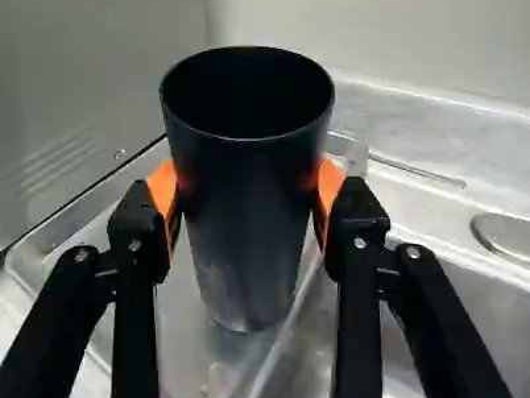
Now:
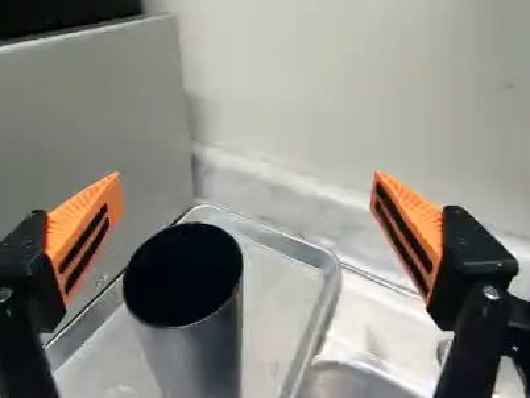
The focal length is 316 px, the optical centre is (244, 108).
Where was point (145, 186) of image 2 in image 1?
[161, 63]
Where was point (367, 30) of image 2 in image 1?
out of view
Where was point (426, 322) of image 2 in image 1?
[455, 201]
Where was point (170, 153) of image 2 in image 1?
[186, 35]
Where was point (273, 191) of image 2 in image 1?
hidden
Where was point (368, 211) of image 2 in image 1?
[397, 95]
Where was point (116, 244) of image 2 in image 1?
[132, 118]
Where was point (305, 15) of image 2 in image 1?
out of view
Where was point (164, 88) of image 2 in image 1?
out of view
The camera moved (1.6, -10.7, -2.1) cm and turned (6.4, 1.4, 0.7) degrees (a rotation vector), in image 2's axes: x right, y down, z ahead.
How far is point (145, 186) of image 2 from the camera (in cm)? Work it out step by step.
In image 1: (161, 63)
Lens distortion: small
Without the rotation = (161, 63) rotated by (-6.4, -1.4, -0.7) degrees = (153, 99)
Disparity in y = 99 − 186 = -87 px
Pixels from centre = 99 − 108 = -9 px
Depth = (focal length × move down − pixels from centre × move ahead) / disparity = (316 × (-10.7) − (-9) × (-2.1)) / (-87) = (-3381.2 − 18.9) / (-87) = -3400.1 / (-87) = 39.1 cm
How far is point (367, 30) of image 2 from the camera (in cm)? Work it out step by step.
In image 1: out of view, so can't triangulate
Depth by eye ≈ 35.1 cm
